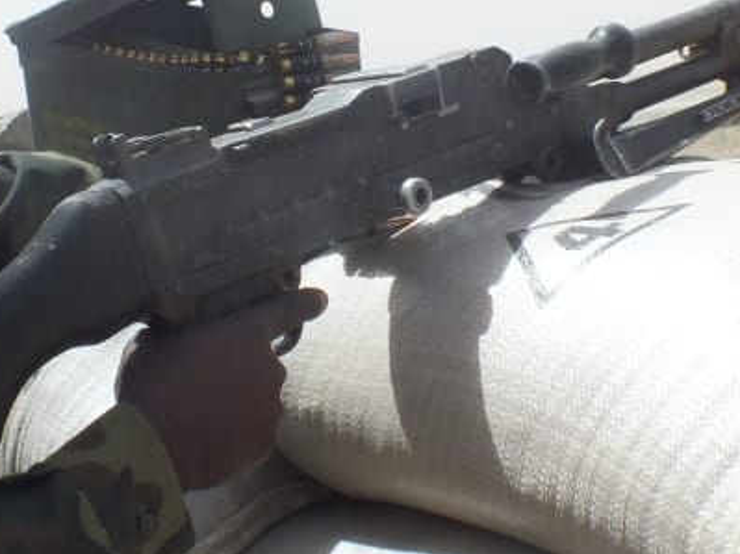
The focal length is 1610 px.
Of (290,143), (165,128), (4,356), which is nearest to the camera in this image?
(4,356)

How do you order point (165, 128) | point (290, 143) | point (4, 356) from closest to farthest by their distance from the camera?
point (4, 356), point (290, 143), point (165, 128)

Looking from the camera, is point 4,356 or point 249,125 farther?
point 249,125

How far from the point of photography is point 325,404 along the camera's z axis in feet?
6.02

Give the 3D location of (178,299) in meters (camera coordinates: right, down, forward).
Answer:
(-0.17, 0.02, 1.43)

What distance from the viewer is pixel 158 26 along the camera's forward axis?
2.32m

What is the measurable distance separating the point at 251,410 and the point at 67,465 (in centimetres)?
19

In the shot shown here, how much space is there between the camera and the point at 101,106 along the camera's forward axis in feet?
7.93

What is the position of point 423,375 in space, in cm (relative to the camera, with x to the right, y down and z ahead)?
(6, 10, 173)

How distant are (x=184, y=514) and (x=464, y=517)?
20.4 inches

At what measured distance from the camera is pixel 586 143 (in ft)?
6.38

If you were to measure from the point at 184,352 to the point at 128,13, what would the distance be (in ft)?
3.51

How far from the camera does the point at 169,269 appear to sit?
1425mm

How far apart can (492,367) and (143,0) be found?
0.90 m

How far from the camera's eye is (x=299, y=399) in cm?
187

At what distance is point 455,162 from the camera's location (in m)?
1.77

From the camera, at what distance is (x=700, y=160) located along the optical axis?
2065 millimetres

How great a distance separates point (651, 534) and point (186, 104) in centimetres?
103

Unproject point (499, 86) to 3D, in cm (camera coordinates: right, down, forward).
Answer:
(15, -22, 182)

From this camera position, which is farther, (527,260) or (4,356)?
(527,260)

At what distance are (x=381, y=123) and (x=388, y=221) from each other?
4.2 inches

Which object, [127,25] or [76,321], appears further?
[127,25]

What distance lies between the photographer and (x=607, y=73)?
1916 millimetres
